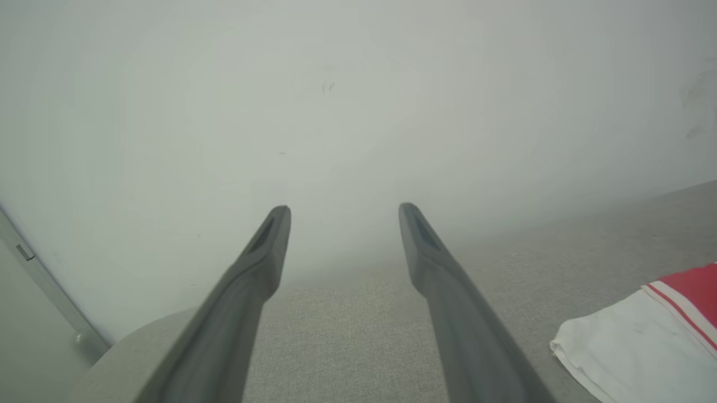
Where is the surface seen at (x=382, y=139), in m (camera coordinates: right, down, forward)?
(0.045, -0.098, 0.502)

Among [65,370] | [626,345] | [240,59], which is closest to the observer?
[626,345]

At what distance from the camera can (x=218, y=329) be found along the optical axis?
0.061 meters

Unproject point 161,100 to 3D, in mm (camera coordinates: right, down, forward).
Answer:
(-330, -155, 448)

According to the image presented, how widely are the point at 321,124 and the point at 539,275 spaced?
1.277 ft

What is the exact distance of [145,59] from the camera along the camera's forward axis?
1.395 feet

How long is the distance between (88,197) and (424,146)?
0.638m

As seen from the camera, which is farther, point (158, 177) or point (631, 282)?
point (158, 177)

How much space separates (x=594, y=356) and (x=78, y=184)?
2.536 feet

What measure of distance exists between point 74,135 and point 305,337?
53.0cm

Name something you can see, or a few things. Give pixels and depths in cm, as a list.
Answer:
- pale wall (358, 111): 48.2 cm
- garment (632, 347): 20.9 cm

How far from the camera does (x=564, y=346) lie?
0.224m

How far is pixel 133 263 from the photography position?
0.548 metres

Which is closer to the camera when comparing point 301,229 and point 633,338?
point 633,338

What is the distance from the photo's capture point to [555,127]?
0.520 meters

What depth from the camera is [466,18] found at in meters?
0.444

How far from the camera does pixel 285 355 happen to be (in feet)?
0.918

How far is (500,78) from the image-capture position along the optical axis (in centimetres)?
48.1
